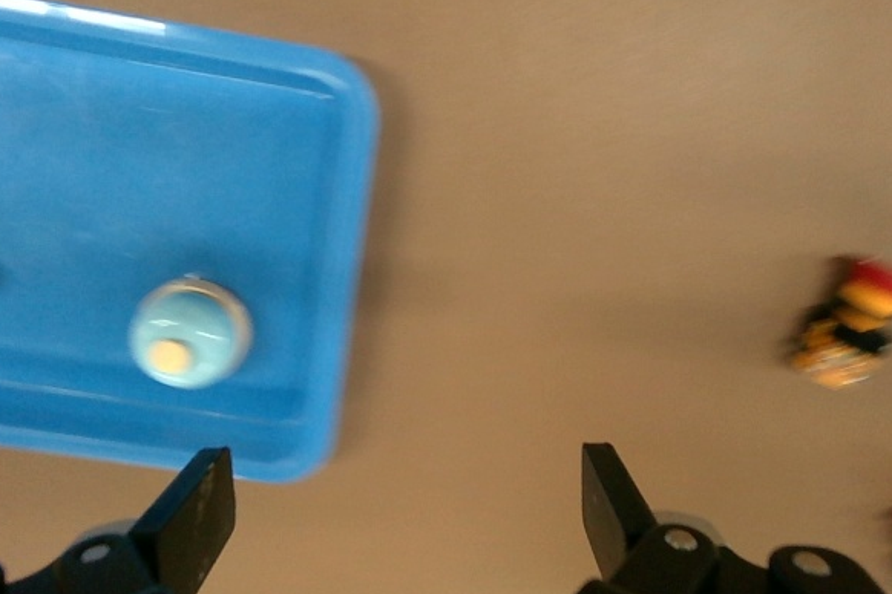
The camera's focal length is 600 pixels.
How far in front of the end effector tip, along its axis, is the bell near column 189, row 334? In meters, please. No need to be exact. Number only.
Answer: 0.16
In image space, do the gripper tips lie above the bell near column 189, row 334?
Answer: no
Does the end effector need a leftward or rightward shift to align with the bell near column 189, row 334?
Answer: left
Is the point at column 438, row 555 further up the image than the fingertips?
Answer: no
